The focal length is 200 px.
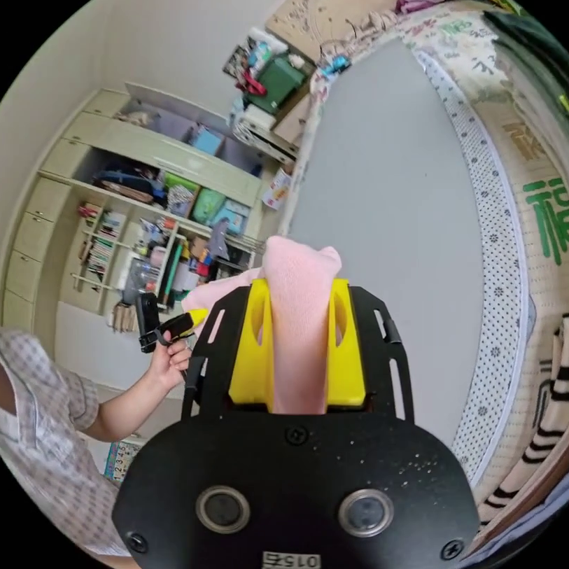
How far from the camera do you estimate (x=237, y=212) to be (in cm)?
200.2

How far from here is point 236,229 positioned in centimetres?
203.2

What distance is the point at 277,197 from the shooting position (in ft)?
5.271

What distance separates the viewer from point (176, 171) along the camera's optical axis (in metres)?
1.579

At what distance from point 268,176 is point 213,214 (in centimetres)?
80.0

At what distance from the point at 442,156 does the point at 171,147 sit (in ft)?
7.456

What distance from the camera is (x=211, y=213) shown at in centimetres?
182.2

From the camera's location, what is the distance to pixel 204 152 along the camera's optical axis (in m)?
1.700

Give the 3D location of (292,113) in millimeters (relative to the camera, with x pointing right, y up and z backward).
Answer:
(34, 1168, -1041)

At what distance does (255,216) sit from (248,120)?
0.971 metres

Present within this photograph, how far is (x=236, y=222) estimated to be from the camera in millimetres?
2023

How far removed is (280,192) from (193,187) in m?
0.901

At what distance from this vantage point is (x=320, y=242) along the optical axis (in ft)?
1.273

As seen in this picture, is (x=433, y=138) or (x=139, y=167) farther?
(x=139, y=167)

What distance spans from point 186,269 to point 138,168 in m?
1.206

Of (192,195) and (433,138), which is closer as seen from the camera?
(433,138)

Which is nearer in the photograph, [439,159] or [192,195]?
[439,159]

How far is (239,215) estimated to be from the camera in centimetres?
202.4

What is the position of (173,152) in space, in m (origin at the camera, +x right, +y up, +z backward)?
(-1.138, 1.311, -1.542)

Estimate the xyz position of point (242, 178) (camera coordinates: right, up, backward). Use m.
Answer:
(-0.466, 1.133, -1.918)

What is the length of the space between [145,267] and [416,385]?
2.008m
